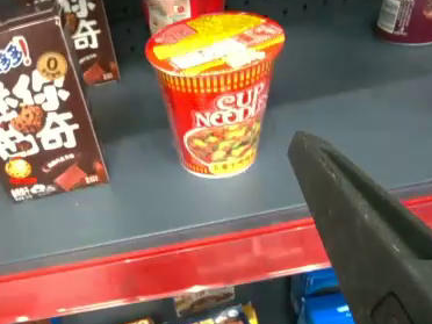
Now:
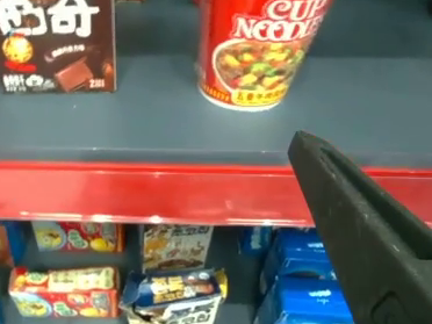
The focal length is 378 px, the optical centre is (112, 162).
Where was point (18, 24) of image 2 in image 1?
[14, 151]
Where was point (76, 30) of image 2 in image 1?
[63, 144]
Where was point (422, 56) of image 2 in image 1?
[373, 83]
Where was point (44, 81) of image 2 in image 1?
[46, 187]
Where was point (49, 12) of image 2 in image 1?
[38, 136]
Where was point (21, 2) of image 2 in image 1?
[13, 134]
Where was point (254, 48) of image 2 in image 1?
[216, 132]
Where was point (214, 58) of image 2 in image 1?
[185, 143]
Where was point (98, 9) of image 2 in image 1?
[77, 125]
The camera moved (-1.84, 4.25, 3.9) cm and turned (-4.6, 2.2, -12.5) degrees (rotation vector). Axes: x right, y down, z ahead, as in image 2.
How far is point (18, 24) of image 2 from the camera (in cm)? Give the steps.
Same point in image 1: (14, 151)
Lens distortion: small
Without the rotation = (14, 151) rotated by (4.6, -2.2, 12.5) degrees = (6, 97)
Parallax in y = 97 - 24 = 73 px
Pixels from centre = 97 - 162 = -65 px
Depth = (focal length · move down - pixels from centre · move ahead) / parallax = (378 · 4.25 - (-65) · 3.9) / 73 = (1606.5 - (-253.5)) / 73 = 1860 / 73 = 25.5 cm
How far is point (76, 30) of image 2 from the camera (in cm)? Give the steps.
Same point in image 1: (63, 144)
Lens distortion: small
Without the rotation = (63, 144) rotated by (4.6, -2.2, 12.5) degrees = (56, 102)
Parallax in y = 102 - 30 = 72 px
Pixels from centre = 102 - 162 = -60 px
Depth = (focal length · move down - pixels from centre · move ahead) / parallax = (378 · 4.25 - (-60) · 3.9) / 72 = (1606.5 - (-234)) / 72 = 1840.5 / 72 = 25.6 cm
